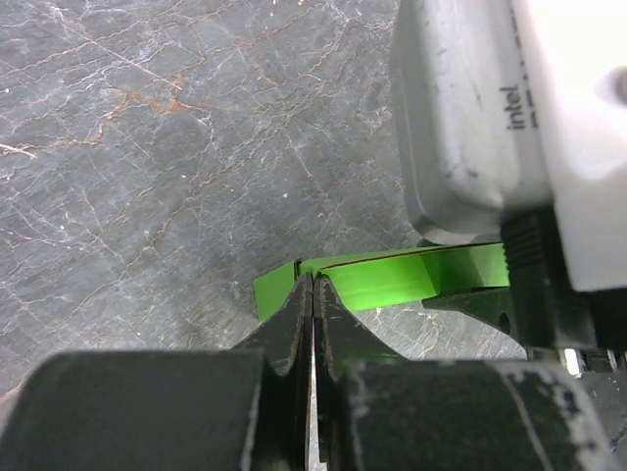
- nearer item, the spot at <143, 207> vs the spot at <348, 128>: the spot at <143, 207>
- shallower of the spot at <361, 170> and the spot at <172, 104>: the spot at <172, 104>
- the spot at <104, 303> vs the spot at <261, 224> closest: the spot at <104, 303>
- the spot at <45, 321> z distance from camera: 19 centimetres
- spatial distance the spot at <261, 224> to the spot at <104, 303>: 10 centimetres
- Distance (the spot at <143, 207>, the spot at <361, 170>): 14 centimetres
